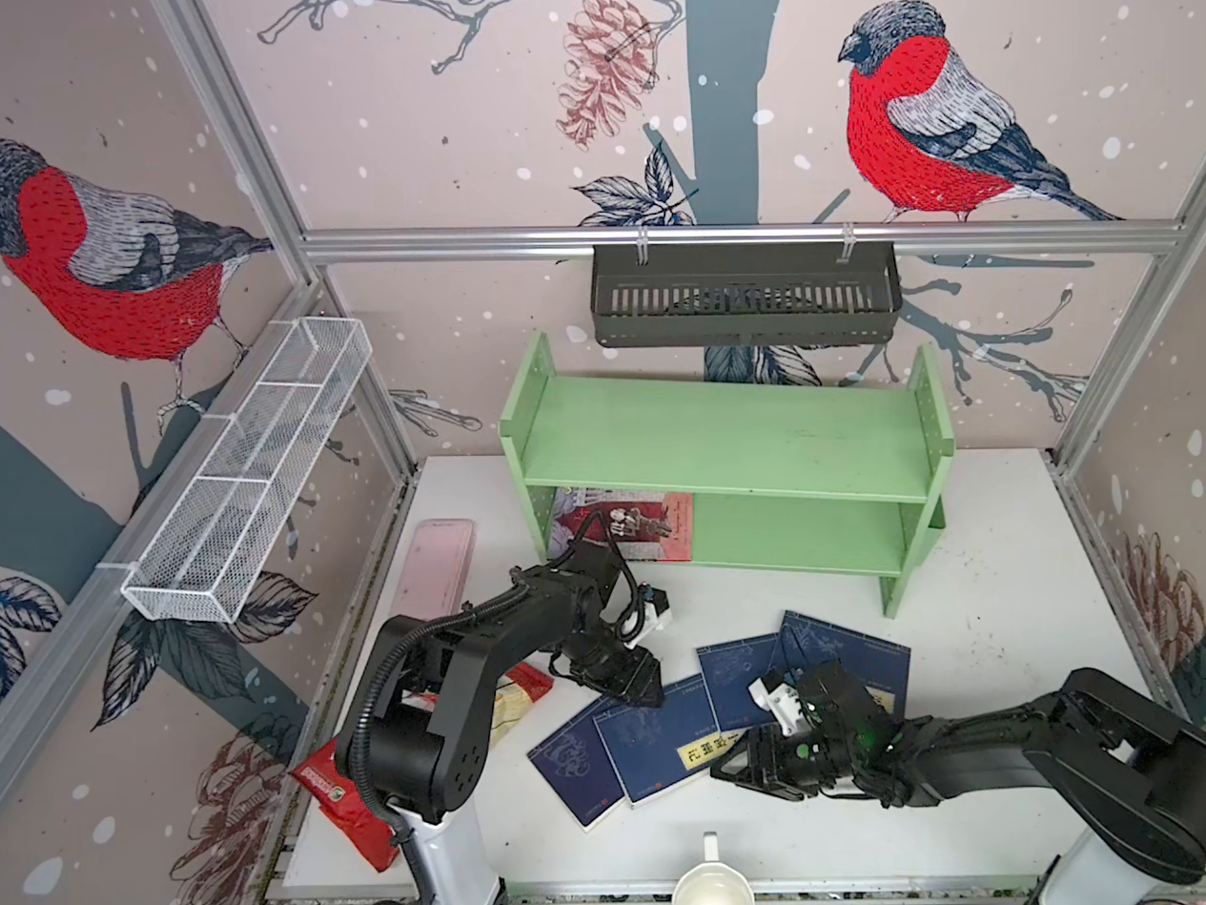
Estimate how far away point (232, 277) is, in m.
0.846
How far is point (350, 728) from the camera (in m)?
0.503
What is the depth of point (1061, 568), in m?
1.082
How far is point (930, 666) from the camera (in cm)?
96.4
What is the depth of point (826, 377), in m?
1.157
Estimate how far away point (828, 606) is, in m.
1.034
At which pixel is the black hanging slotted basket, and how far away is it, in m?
(643, 293), 0.953 m
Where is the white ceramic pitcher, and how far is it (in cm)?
(713, 903), 76.6 cm
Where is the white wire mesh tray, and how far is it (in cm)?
(222, 519), 74.4 cm
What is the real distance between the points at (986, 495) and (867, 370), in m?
0.296
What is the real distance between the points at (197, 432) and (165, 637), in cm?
22.2
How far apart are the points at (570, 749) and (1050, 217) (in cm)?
95.4
